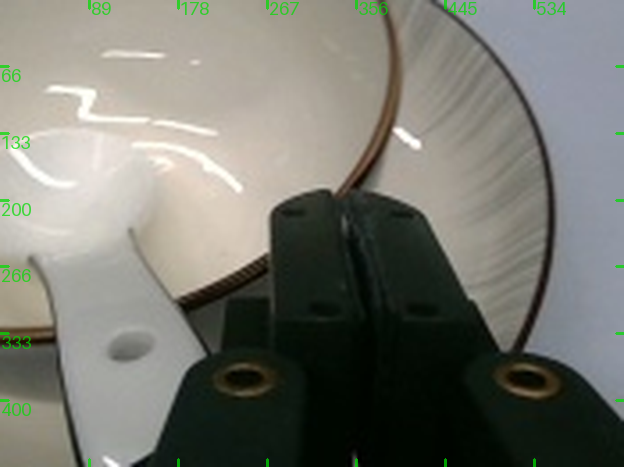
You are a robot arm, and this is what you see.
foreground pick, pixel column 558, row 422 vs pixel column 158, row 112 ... Pixel column 558, row 422.
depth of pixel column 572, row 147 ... 23.9 centimetres.
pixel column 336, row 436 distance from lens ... 8.1 centimetres.
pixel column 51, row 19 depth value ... 20.4 centimetres.
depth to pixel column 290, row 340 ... 8.0 centimetres.
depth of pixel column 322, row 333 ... 7.9 centimetres.
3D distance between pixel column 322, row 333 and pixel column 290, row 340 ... 0.3 centimetres.
